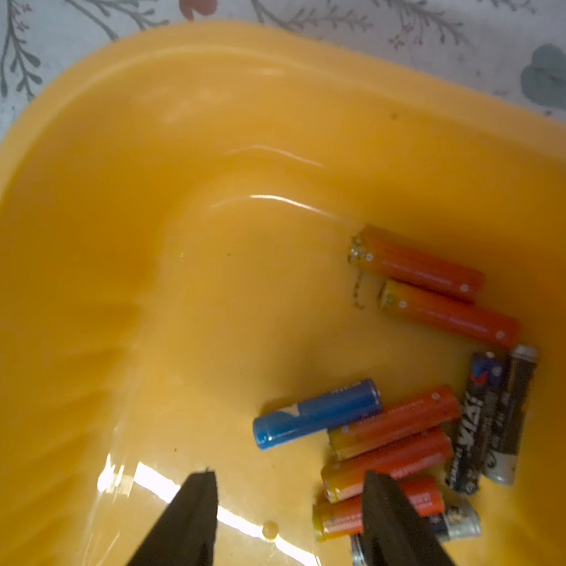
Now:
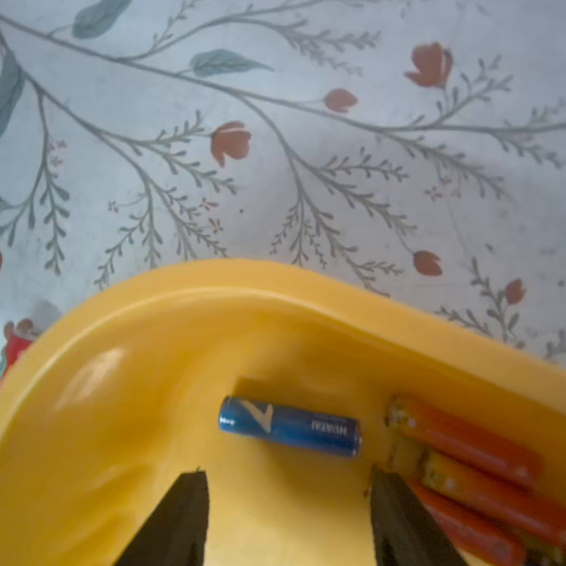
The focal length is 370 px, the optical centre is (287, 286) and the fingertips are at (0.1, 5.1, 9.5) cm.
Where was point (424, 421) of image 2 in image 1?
[381, 254]
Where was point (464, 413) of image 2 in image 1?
[417, 246]
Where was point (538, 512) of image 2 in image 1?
[478, 319]
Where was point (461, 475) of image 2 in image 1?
[413, 297]
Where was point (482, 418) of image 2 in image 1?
[432, 248]
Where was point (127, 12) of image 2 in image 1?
out of view
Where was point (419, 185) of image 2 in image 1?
[383, 34]
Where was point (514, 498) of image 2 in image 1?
[457, 310]
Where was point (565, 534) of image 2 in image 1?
[500, 333]
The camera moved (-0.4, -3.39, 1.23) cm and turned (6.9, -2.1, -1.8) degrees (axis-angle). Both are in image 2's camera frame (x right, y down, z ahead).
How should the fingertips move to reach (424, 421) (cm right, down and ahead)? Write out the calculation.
Match in image 1: (381, 254)
Lens distortion: small, but non-square pixels can throw off triangulation
Depth by eye ≈ 11.0 cm
Right of the camera ≈ 4.1 cm
Down from the camera ≈ 3.7 cm
From the fingertips = (right, down, depth) - fingertips = (4.1, 3.7, 11.0) - (0.1, 5.1, 9.5) = (4.0, -1.4, 1.5) cm
If I closed now, would that point be between the fingertips? no
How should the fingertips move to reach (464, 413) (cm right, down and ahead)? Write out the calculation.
Match in image 1: (417, 246)
Lens distortion: small, but non-square pixels can throw off triangulation
Depth by eye ≈ 11.3 cm
Right of the camera ≈ 5.4 cm
Down from the camera ≈ 3.6 cm
From the fingertips = (right, down, depth) - fingertips = (5.4, 3.6, 11.3) - (0.1, 5.1, 9.5) = (5.3, -1.5, 1.8) cm
If I closed now, would that point be between the fingertips? no
